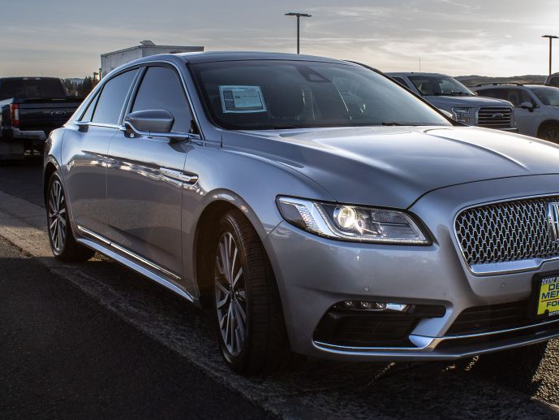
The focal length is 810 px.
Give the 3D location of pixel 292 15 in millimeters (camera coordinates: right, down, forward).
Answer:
(868, -13080, 54023)

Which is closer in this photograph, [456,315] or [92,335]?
[456,315]

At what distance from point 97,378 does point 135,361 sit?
0.89 feet

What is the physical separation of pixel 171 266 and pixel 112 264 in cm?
226

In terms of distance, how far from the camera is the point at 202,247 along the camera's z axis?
14.0 feet

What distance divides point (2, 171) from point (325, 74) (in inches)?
503

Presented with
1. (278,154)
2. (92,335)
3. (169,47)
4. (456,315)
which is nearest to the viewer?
(456,315)

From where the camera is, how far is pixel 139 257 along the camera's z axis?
16.8 ft

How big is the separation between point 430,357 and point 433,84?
15.3 meters

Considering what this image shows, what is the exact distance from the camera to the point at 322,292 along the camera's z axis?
11.1 ft

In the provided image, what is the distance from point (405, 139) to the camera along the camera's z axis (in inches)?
166

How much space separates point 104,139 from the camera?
578 cm

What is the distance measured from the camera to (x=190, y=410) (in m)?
3.57

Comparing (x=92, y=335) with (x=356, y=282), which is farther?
(x=92, y=335)

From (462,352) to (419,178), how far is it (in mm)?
752

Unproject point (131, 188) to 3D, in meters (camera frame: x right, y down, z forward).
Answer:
(-0.92, -0.14, 5.14)

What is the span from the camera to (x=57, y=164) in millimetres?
6748

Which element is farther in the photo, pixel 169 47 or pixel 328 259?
pixel 169 47

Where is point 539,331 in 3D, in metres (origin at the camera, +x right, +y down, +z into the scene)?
(1.14, 0.53, 3.50)

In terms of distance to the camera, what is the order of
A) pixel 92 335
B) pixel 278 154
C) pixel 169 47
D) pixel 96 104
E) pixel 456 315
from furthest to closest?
pixel 169 47, pixel 96 104, pixel 92 335, pixel 278 154, pixel 456 315

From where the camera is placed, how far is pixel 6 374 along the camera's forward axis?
413cm

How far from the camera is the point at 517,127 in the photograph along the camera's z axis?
747 inches

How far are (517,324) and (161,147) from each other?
7.72ft
